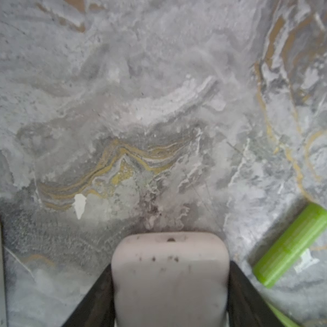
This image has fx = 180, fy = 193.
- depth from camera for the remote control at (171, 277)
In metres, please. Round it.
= 0.08
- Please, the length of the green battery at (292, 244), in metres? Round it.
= 0.04
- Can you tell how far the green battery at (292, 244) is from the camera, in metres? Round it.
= 0.08
